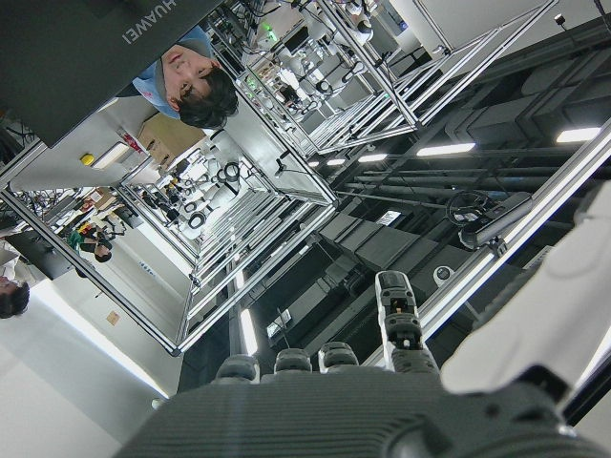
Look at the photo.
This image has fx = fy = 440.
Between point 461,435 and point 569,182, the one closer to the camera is point 461,435.
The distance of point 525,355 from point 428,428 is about 2 cm.
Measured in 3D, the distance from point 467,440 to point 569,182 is 71 cm.
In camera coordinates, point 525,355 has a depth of 7 cm.
